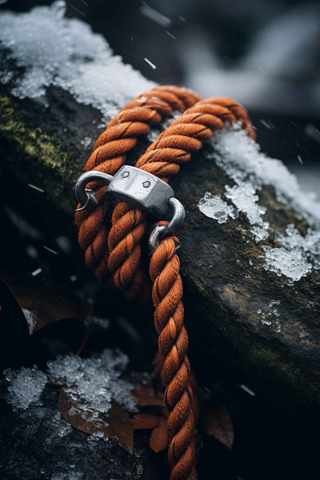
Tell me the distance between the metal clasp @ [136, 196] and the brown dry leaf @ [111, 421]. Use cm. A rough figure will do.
Approximately 15 centimeters.
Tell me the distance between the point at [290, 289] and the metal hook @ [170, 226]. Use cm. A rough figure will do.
Approximately 11 centimeters.
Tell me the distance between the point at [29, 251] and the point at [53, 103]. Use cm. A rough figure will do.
Approximately 14 centimeters.
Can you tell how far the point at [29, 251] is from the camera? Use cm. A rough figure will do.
Approximately 32 centimeters.
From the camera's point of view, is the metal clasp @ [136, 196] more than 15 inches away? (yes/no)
No.
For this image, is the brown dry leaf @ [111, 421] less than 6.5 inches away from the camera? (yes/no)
No.
